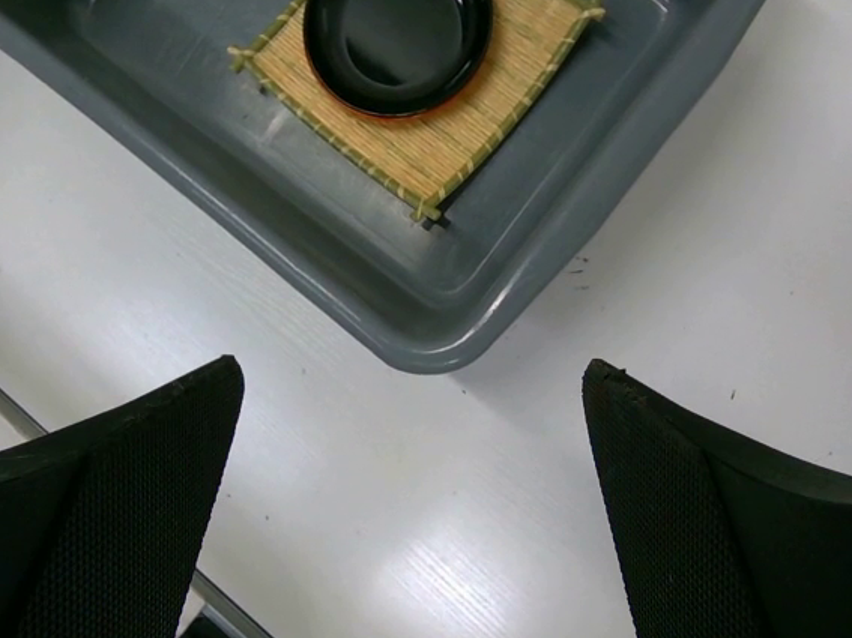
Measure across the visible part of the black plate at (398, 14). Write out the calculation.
True span ≈ 14.8 cm
Edge pixels: (304, 27), (490, 27)
Span in the image = 490 - 304 = 186 px
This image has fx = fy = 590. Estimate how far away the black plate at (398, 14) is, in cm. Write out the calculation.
Distance = focal length * true span / span in the image = 590 * 14.8 / 186 = 46.9 cm
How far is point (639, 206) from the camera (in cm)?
46.9
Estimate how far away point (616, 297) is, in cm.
46.9
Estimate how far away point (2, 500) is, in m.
0.066
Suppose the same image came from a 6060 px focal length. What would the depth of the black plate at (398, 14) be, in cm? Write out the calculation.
Distance = focal length * true span / span in the image = 6060 * 14.8 / 186 = 482.2 cm
